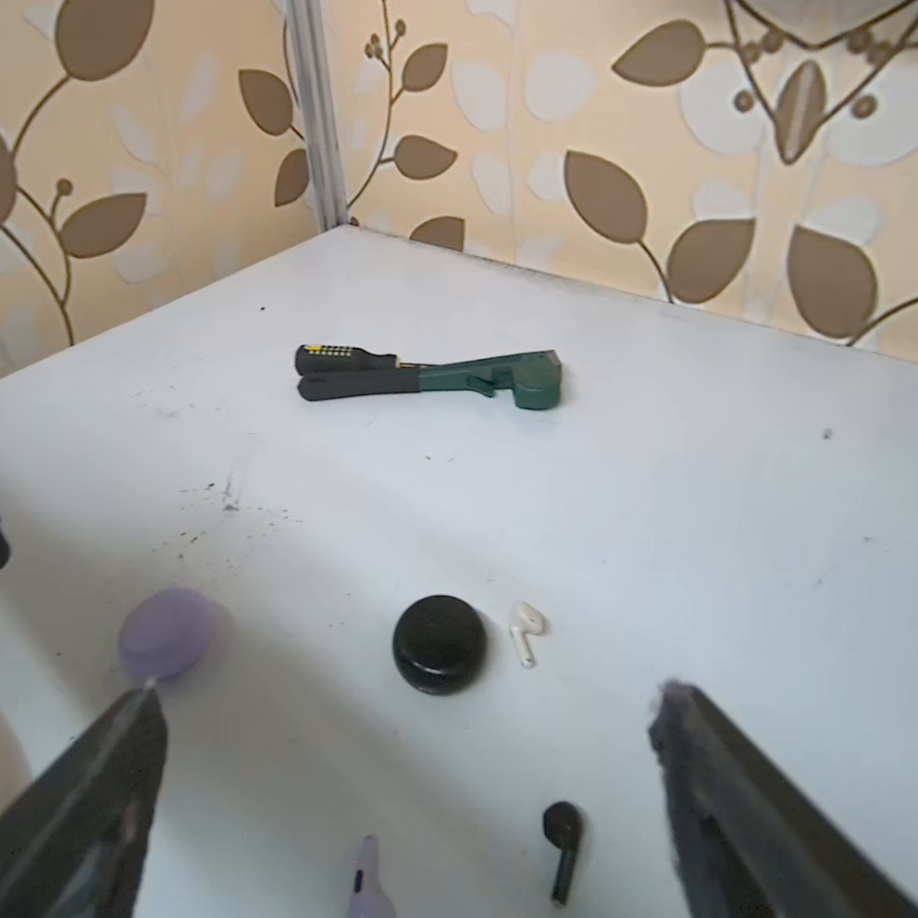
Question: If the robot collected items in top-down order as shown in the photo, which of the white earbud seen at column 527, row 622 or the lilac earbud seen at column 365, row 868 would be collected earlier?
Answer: the white earbud

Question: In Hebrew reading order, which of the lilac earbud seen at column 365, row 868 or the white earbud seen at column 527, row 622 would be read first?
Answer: the white earbud

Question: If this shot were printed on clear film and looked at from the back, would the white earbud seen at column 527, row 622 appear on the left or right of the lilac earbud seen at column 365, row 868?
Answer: left

